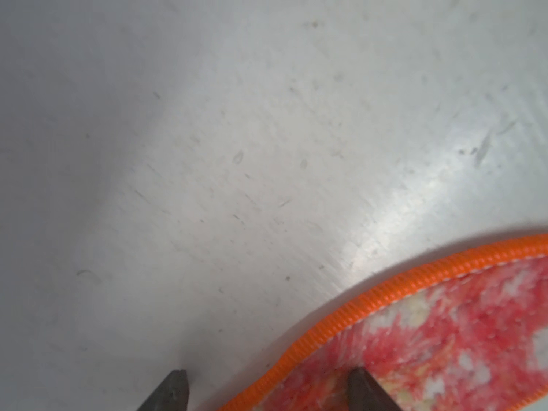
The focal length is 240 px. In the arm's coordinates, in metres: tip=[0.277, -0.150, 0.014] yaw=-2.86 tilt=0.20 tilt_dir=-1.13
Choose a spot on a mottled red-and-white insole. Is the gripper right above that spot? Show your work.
Mottled red-and-white insole: pixel (453, 343)
Spot straight below the gripper: (252, 366)
Error right in the image ≈ 0.075 m
Error up in the image ≈ 0.013 m
Image right, in the arm's axes = (cos(yaw), sin(yaw)) = (cos(-2.86), sin(-2.86)) = (-0.961, -0.278)
Image up, in the arm's axes = (-sin(yaw), cos(yaw)) = (0.278, -0.961)
Move = error right * image right + error up * image up = 0.075 * (-0.961, -0.278) + 0.013 * (0.278, -0.961) = (-0.068, -0.033) m
New position = tip + move = (0.277, -0.150) + (-0.068, -0.033) = (0.209, -0.183) m
Length of the move = sqrt((-0.068)^2 + (-0.033)^2) = 0.076 m
Lined up (within 0.02 m)? 0.076 >= 0.02, so no
